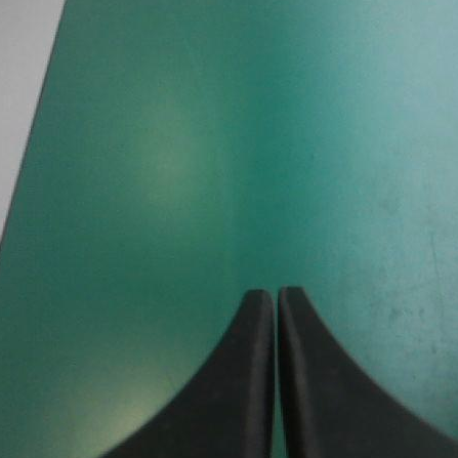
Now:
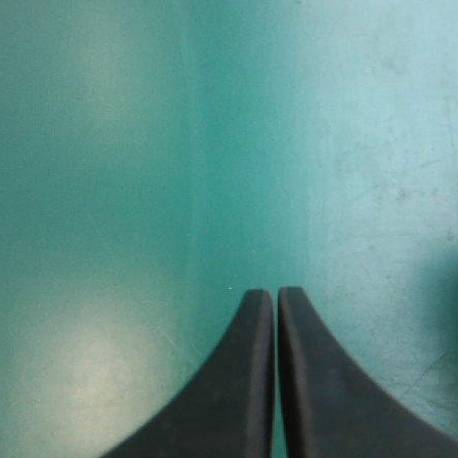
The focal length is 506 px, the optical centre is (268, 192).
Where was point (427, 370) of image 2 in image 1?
out of view
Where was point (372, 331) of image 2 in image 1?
hidden
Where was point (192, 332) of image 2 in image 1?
hidden
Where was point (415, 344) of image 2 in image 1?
hidden
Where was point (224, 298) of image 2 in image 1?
hidden
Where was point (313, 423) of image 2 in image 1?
on the gripper
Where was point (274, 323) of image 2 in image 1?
on the gripper
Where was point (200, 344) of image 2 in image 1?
hidden
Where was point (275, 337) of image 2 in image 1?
on the gripper
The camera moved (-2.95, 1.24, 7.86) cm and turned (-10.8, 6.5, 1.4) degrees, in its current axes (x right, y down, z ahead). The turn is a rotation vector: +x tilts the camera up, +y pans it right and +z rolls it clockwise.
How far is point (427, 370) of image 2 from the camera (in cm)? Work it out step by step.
In image 1: out of view, so can't triangulate
Depth ~ 27.0 cm
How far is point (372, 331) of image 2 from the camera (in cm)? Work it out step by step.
In image 1: hidden, so can't triangulate
Depth ~ 27.5 cm
